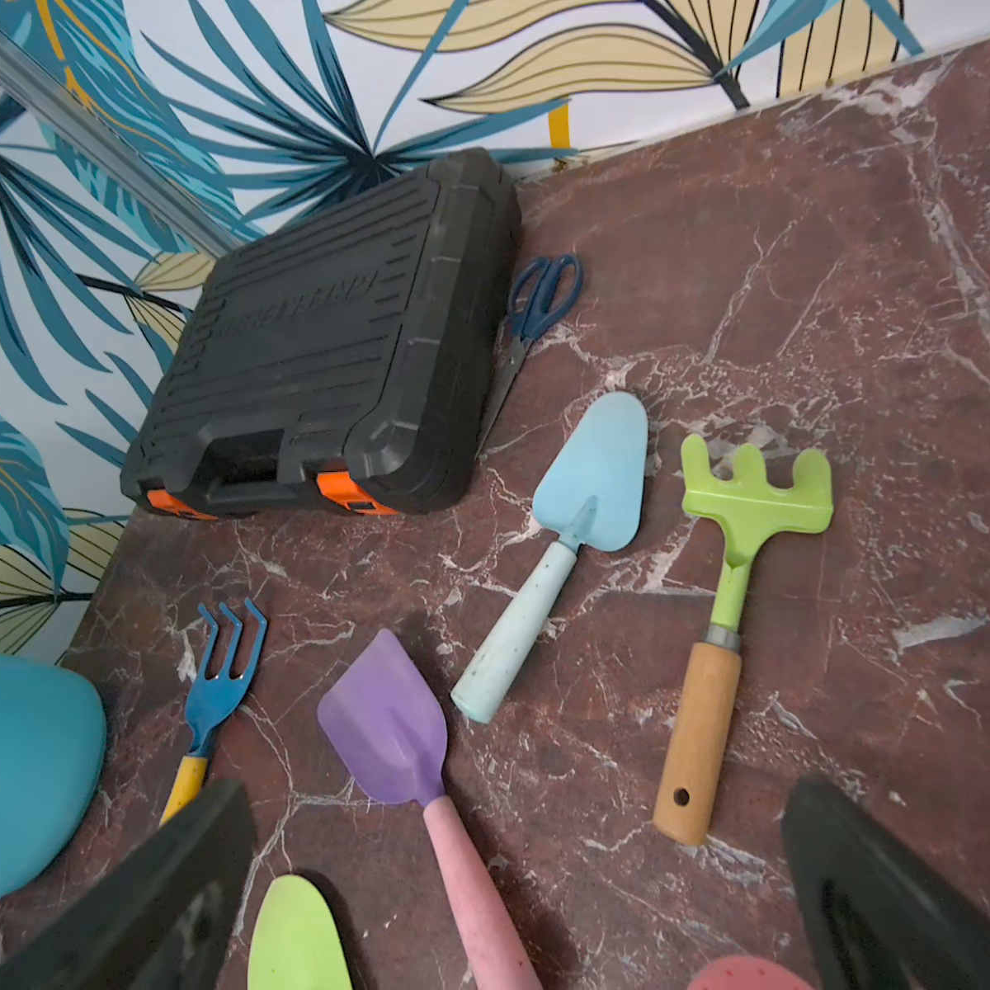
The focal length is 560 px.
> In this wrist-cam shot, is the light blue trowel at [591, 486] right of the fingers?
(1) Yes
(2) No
1
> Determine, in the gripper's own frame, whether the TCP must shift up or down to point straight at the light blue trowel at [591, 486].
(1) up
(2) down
2
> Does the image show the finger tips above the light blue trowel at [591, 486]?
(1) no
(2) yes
1
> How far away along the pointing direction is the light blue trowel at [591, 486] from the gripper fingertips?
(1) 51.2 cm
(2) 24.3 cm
2
